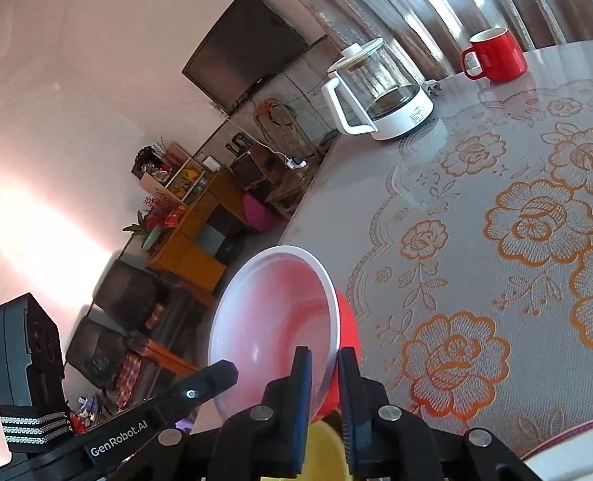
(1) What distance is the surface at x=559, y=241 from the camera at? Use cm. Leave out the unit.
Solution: 16.9
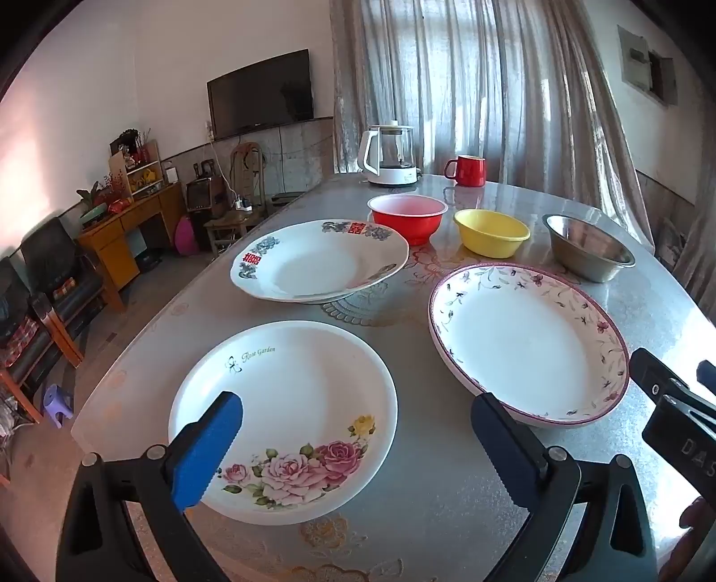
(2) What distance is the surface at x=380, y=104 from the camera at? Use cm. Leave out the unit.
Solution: 144.6
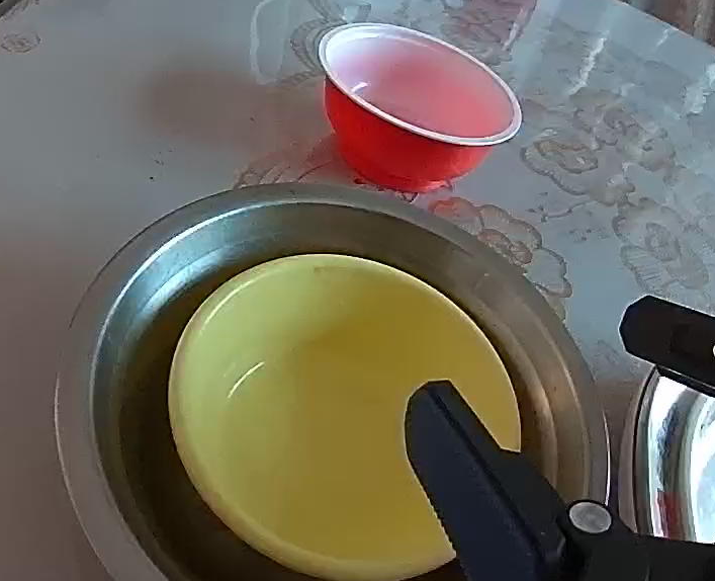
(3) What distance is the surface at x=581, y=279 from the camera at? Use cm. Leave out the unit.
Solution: 33.2
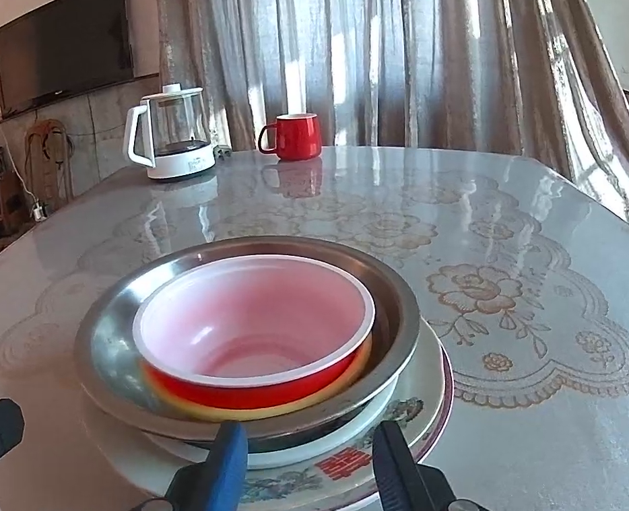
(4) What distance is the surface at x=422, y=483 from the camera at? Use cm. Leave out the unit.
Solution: 8.1
